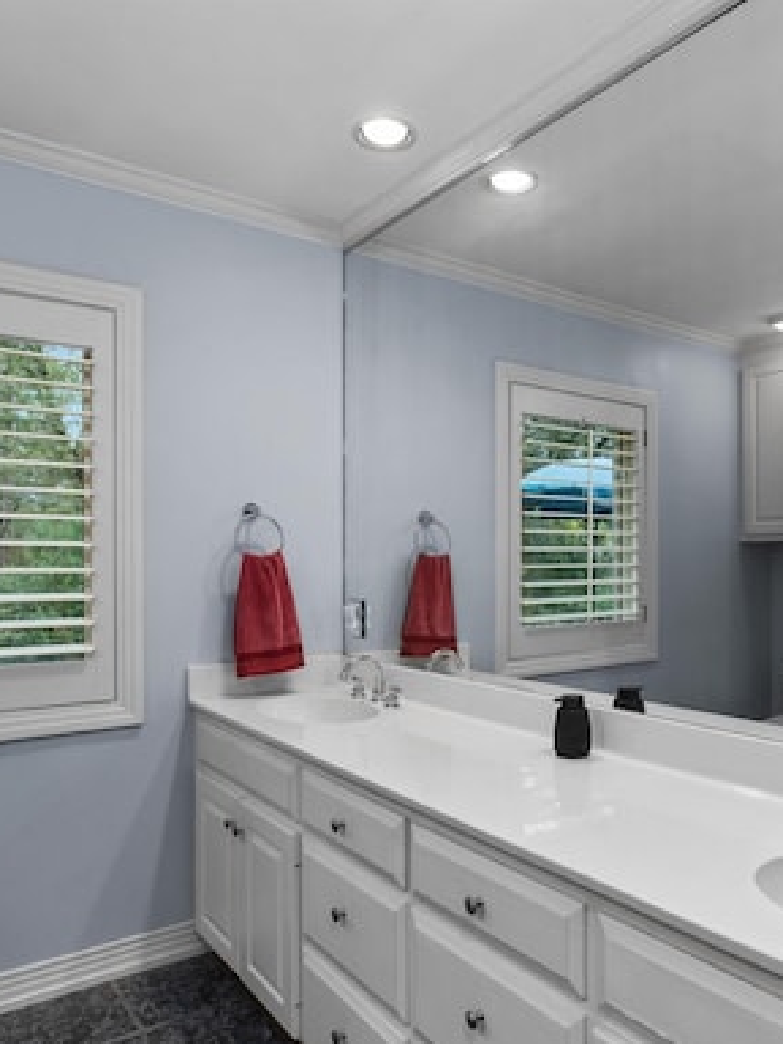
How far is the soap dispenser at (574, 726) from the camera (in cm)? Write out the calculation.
Edges: (572, 694), (571, 759)
True span ≈ 15.2 cm
Span in the image = √((572 − 571)² + (759 − 694)²) = 65 px
Focal length ≈ 810 px
Depth = focal length × true span ÷ span in the image = 810 × 15.2 ÷ 65 = 189.4 cm
